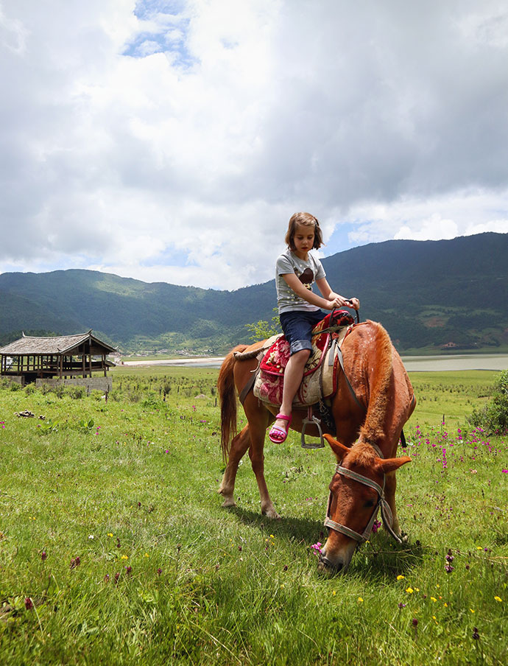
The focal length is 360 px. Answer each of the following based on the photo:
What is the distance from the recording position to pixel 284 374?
4.95 m

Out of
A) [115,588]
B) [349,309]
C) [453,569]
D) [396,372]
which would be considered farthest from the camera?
[349,309]

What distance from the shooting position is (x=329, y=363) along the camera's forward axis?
4.57 meters

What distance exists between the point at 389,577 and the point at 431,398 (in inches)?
1638

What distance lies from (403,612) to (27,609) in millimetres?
2487

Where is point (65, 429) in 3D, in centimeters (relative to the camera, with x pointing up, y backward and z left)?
(-275, -1029, 541)

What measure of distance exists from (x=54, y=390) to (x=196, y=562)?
22.7 meters

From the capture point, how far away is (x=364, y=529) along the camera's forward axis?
341 cm

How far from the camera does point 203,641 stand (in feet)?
7.03

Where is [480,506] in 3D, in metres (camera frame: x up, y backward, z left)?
(-2.76, -5.73, -3.61)

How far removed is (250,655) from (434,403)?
37663mm

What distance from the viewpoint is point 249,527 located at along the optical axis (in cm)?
482

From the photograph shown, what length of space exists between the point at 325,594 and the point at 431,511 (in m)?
3.81

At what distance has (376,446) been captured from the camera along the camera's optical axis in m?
3.55

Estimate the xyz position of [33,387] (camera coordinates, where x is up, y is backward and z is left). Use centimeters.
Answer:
(-343, -2278, 1398)

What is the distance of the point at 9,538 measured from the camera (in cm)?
294

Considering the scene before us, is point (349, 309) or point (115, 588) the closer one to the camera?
point (115, 588)

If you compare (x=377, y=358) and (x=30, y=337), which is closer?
(x=377, y=358)

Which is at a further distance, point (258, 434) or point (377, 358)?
point (258, 434)

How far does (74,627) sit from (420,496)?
6283mm

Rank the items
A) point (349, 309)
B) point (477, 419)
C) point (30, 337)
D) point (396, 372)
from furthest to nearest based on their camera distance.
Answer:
1. point (30, 337)
2. point (477, 419)
3. point (349, 309)
4. point (396, 372)

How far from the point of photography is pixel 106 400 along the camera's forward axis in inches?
731

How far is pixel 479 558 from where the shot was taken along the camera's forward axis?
3.37m
